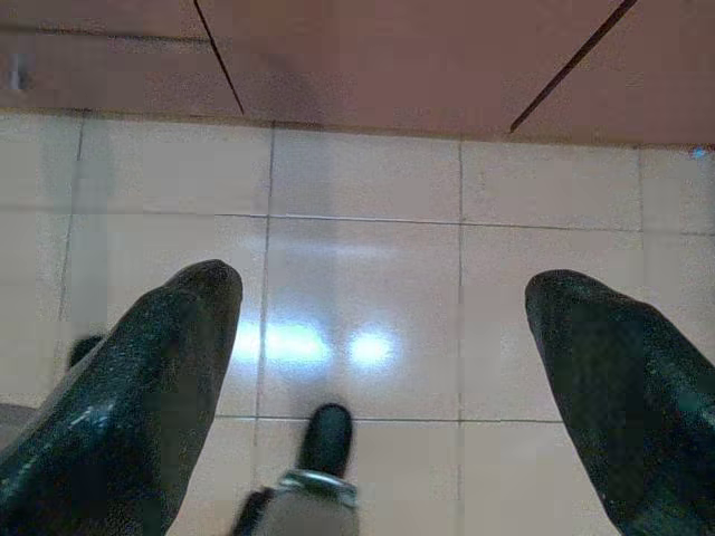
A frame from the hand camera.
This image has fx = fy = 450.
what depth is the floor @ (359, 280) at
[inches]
26.5 in from the camera.
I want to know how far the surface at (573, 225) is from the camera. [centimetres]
Estimated at 69.0 cm.
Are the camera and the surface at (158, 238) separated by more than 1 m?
no
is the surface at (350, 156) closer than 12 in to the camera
no
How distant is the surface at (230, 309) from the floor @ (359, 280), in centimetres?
approx 58.1 cm
